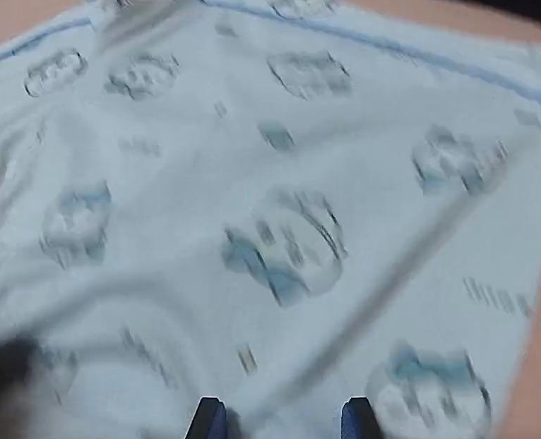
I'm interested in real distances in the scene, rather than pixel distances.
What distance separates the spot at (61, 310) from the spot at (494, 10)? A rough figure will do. Around 30 cm, point to point.
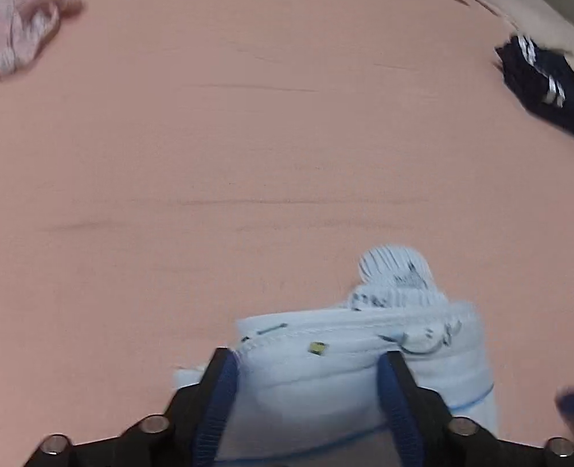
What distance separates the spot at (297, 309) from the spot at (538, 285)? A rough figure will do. Around 16 cm, point to point.
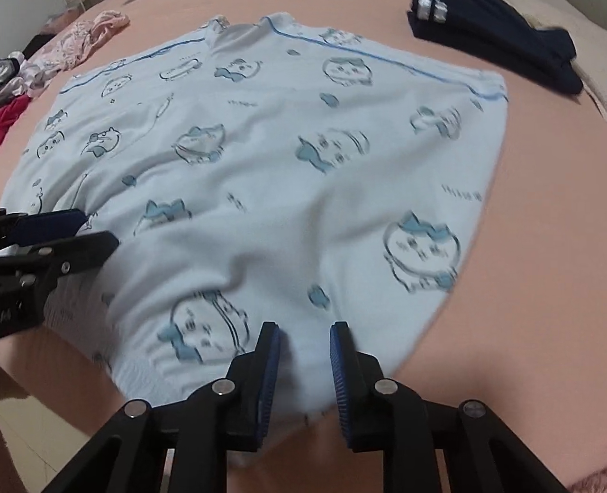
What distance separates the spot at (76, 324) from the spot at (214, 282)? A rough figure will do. Around 8 cm, point to point.
